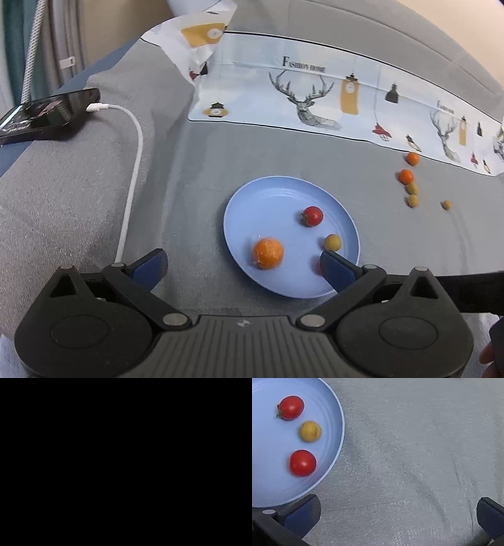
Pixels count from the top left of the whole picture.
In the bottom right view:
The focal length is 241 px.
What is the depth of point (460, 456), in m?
0.32
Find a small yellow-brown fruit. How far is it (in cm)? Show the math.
Position in the image: (310, 431)
Edges: (310, 421), (310, 443)
Size in the image = 443 - 421 = 22 px
Physical size ≈ 2.6 cm
Distance = focal length · physical size / size in the image = 241 · 2.6 / 22 = 28.5 cm
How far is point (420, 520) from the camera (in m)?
0.27
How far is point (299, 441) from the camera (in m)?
0.27
